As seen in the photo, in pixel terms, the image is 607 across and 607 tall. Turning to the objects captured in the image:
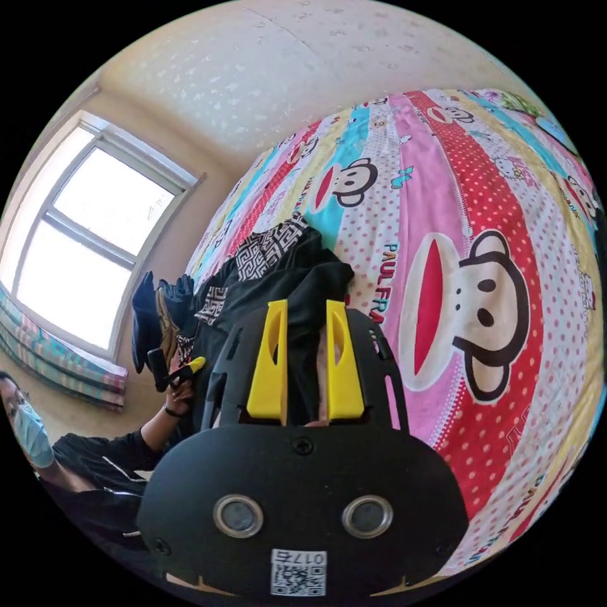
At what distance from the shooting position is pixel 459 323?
0.461ft

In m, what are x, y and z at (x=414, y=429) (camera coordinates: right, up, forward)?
(0.111, -0.119, 0.132)

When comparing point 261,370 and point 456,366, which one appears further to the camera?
point 456,366

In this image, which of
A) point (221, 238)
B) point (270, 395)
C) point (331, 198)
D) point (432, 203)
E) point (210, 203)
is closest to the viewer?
point (270, 395)

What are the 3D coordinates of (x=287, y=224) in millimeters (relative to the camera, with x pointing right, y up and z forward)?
(-36, 197, 383)

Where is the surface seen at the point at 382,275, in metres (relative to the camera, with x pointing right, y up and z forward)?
(0.111, 0.047, 0.230)

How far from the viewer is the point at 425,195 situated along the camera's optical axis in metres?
0.217

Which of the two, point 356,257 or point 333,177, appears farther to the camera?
point 333,177

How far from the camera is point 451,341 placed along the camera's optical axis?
0.462 feet

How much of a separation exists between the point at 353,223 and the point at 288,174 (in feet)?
1.541

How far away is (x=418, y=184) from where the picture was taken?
22.9 cm

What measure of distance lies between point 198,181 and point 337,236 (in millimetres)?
1620

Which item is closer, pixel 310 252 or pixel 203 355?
pixel 310 252

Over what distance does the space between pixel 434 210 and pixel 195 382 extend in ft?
2.040

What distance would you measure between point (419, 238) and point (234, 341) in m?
0.262

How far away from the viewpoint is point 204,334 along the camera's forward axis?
0.439 meters

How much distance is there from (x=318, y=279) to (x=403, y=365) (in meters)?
0.153

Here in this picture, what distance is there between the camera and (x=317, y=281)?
0.792 ft

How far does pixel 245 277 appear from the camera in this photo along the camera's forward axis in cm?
39.7

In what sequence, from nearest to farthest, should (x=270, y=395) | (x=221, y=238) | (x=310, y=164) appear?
(x=270, y=395)
(x=310, y=164)
(x=221, y=238)

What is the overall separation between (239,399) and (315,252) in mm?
269

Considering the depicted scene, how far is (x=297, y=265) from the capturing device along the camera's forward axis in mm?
289

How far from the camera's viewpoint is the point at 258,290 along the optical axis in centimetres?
31.3
